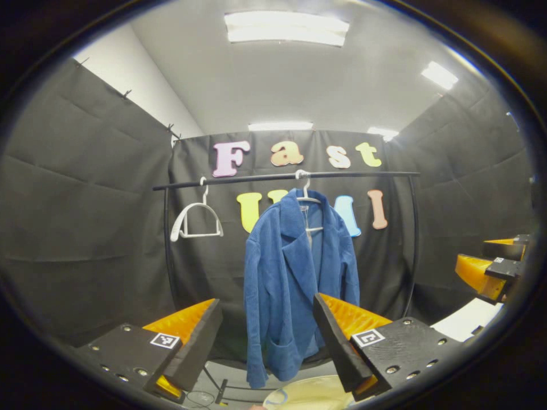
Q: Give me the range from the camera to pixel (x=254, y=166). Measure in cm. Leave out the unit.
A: 58.7
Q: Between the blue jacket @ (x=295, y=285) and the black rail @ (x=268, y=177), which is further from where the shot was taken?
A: black rail
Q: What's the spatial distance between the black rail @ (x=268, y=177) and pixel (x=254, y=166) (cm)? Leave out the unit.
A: 36.0
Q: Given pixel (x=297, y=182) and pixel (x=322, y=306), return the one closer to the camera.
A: pixel (x=322, y=306)
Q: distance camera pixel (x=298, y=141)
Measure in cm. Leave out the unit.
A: 61.2
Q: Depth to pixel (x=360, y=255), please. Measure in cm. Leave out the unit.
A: 55.7
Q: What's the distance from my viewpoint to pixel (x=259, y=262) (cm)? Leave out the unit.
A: 18.0
